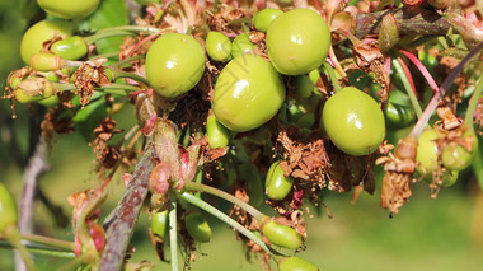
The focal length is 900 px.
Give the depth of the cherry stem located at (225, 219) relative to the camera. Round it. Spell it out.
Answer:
fifteen centimetres
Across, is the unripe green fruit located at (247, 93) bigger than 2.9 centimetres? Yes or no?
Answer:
no
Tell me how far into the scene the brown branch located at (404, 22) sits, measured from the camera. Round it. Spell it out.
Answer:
fifteen centimetres
